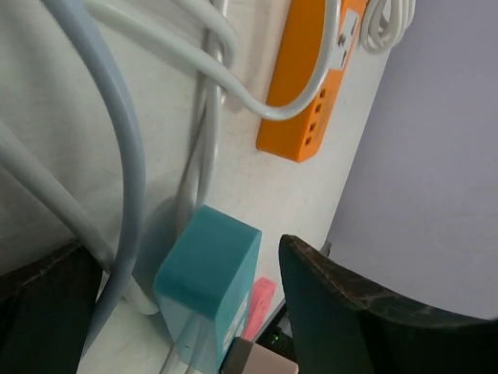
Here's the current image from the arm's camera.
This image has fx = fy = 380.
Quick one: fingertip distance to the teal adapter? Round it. 2 centimeters.
